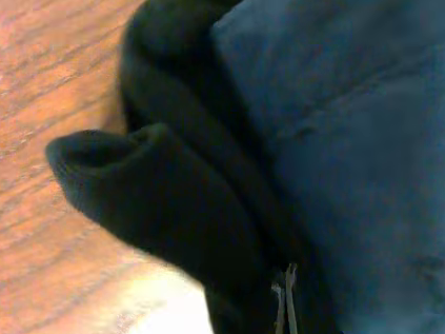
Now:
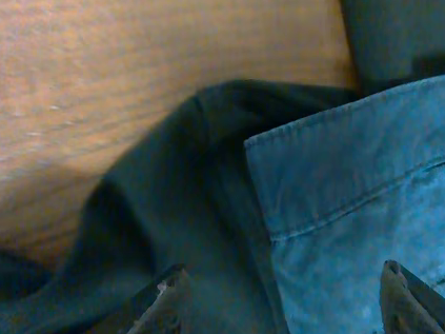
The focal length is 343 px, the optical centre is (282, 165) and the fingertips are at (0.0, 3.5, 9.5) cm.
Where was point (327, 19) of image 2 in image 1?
out of view
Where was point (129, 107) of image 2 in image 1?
[88, 29]
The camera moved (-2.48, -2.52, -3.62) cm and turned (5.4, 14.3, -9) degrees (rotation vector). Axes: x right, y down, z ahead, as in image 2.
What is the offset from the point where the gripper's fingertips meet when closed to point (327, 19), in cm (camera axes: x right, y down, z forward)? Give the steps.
Same point in image 1: out of view, so can't triangulate
Depth by eye ≈ 16.4 cm
Right of the camera = (x − centre x) × depth ÷ focal length = (327 − 282) × 16.4 ÷ 343 = 2.2 cm
Down from the camera = (y − centre y) × depth ÷ focal length = (19 − 165) × 16.4 ÷ 343 = -7.0 cm
From the fingertips = (right, down, depth) − fingertips = (2.2, -7.0, 16.4) − (0.0, 3.5, 9.5) = (2.2, -10.5, 6.9) cm
Between the fingers? no
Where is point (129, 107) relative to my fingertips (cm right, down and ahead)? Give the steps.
Same point in image 1: (88, 29)
Lens distortion: small
Without the rotation = (88, 29) rotated by (-5.4, -14.3, 9) degrees = (-7, 4)
Parallax in x = -7 − 129 = -136 px
Pixels from centre = -7 − 282 = -289 px
Depth = (focal length × move right − pixels from centre × move ahead) ÷ parallax = (343 × (-2.48) − (-289) × (-3.62)) ÷ (-136) = (-850.64 − 1046.18) ÷ (-136) = -1896.82 ÷ (-136) = 13.9 cm
Right of the camera = (x − centre x) × depth ÷ focal length = (129 − 282) × 13.9 ÷ 343 = -6.2 cm
Down from the camera = (y − centre y) × depth ÷ focal length = (107 − 165) × 13.9 ÷ 343 = -2.4 cm
From the fingertips = (right, down, depth) − fingertips = (-6.2, -2.4, 13.9) − (0.0, 3.5, 9.5) = (-6.2, -5.9, 4.4) cm
Between the fingers? no
